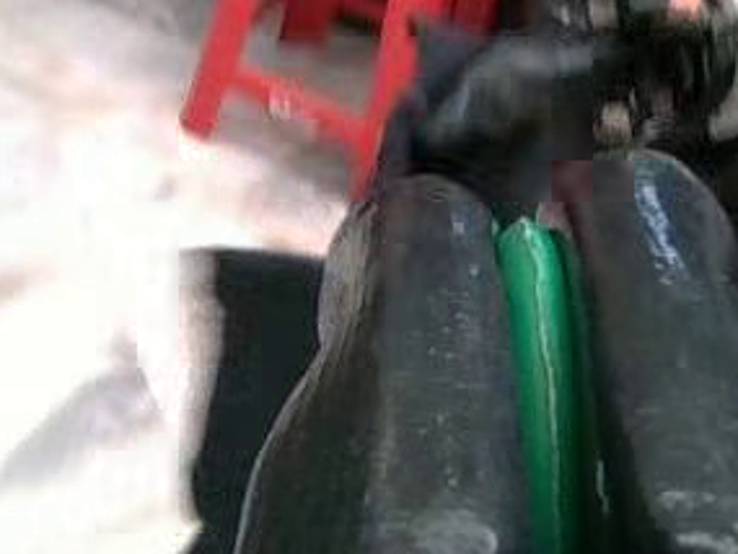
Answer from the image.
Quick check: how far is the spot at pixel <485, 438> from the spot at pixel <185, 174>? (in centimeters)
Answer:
approximately 133.8 cm
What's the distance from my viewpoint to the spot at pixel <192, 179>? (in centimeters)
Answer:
approximately 136.8 cm
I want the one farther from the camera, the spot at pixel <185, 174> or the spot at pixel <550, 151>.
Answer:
the spot at pixel <185, 174>
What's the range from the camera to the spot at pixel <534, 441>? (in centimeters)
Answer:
approximately 6.8 cm
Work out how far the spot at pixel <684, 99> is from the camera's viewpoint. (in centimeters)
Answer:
approximately 37.7 cm
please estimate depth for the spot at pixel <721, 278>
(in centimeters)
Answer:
approximately 7.5 cm
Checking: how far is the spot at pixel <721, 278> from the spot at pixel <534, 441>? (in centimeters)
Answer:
approximately 1.9 cm
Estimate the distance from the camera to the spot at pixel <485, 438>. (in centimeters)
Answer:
approximately 6.3 cm
